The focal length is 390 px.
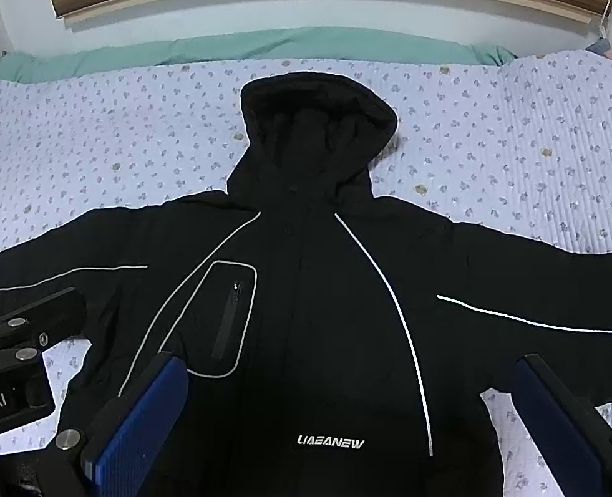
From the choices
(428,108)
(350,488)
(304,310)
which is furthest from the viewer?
(428,108)

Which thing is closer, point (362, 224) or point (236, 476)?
point (236, 476)

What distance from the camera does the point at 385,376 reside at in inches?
15.78

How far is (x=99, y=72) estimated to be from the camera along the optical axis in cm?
80.7

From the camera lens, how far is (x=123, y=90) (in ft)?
2.480

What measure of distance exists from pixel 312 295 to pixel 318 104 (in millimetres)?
325

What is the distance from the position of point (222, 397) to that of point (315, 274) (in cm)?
19.2

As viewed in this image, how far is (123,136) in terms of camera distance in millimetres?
689

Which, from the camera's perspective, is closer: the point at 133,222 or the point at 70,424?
the point at 70,424

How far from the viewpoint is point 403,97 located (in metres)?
0.661

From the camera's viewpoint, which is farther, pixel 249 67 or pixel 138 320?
pixel 249 67

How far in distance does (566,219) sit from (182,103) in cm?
73.1

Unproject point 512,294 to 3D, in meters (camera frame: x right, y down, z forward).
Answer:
(0.252, 0.058, 0.423)

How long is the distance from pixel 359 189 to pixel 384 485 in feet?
1.286

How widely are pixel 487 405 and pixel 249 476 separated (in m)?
0.272

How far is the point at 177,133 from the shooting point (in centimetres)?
68.1

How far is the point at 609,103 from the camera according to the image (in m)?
0.451

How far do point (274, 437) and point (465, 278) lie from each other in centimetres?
29.5

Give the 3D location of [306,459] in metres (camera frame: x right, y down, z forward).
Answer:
(-0.005, 0.220, 0.358)

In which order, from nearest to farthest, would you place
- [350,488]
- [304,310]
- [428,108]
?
[350,488] < [304,310] < [428,108]

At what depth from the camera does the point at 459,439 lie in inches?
13.47

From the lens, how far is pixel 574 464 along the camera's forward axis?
0.063m

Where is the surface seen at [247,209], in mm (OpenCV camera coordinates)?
(-85, -57, 554)
